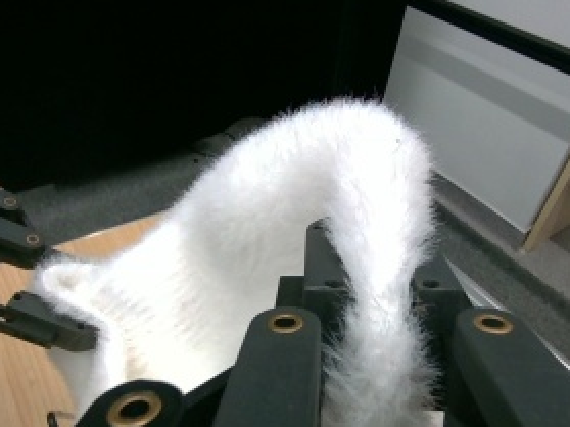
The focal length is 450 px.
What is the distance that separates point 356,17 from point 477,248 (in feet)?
2.715

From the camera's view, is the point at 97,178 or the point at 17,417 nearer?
the point at 17,417

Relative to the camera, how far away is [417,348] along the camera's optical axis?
7.9 centimetres

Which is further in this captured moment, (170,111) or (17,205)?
(170,111)

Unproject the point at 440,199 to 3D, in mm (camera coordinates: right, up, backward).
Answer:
(587, 54, -1629)

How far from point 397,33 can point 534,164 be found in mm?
573

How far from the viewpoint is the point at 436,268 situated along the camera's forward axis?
8.9cm

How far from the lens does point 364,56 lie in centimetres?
139.7

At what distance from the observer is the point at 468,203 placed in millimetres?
1543

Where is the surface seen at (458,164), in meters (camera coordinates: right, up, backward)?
(0.622, 0.176, -1.540)

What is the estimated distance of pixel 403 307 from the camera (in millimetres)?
83

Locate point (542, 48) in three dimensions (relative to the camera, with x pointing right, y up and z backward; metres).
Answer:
(0.536, 0.345, -0.880)

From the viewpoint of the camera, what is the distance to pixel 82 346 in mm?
203

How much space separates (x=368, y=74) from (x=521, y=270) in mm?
801

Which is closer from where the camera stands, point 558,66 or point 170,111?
point 558,66

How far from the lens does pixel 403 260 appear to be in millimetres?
89

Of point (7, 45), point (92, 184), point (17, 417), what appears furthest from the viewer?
point (92, 184)

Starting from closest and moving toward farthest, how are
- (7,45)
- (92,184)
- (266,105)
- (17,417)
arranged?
1. (17,417)
2. (7,45)
3. (92,184)
4. (266,105)

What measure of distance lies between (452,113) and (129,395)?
5.248 feet

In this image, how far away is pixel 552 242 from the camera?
1.464m

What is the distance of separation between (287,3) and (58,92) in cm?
80.2

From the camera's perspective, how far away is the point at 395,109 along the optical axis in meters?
1.719

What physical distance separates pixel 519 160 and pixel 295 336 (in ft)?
4.830
